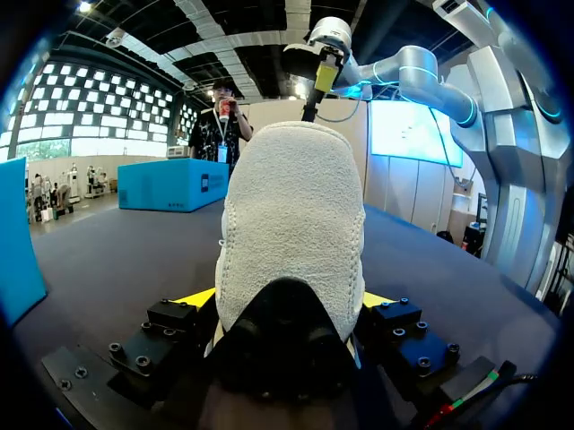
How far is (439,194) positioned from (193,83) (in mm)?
6835

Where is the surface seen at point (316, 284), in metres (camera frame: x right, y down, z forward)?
(0.013, 0.028, 0.077)

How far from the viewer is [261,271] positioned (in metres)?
0.078

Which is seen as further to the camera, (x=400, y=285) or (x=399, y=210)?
(x=399, y=210)

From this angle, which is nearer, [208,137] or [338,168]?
[338,168]

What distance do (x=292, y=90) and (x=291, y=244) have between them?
6.287 m

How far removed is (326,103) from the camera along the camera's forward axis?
1996 mm

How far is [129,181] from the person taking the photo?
423 mm

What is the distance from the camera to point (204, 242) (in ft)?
0.892

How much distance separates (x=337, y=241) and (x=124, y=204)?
65.1cm

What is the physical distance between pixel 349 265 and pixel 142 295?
0.174m

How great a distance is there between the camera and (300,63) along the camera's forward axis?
253mm

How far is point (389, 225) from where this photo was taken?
1.493 feet

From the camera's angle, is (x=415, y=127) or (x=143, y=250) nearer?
(x=143, y=250)

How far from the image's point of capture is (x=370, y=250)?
0.282 meters

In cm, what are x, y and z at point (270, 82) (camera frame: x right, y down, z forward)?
(-47.0, -426.5, 479.0)

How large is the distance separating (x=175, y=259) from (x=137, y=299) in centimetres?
8.9

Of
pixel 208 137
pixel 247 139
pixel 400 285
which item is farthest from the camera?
pixel 247 139

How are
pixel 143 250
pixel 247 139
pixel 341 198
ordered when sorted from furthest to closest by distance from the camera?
pixel 247 139, pixel 143 250, pixel 341 198

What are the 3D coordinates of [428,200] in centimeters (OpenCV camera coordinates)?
(192.1, -25.9, 201.8)

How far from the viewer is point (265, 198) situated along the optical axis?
0.275ft

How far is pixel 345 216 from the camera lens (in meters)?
0.085

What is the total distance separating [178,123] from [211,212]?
268.57 inches
